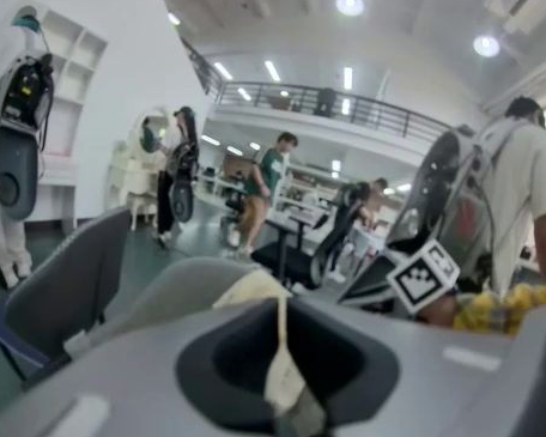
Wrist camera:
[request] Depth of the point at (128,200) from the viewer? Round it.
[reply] roughly 176 centimetres
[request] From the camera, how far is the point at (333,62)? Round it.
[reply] roughly 424 centimetres
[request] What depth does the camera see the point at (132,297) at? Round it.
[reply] roughly 104 centimetres
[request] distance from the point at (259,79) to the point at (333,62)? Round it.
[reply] roughly 316 centimetres
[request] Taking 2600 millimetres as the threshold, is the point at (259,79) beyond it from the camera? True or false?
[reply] true
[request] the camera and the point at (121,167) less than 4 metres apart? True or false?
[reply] true
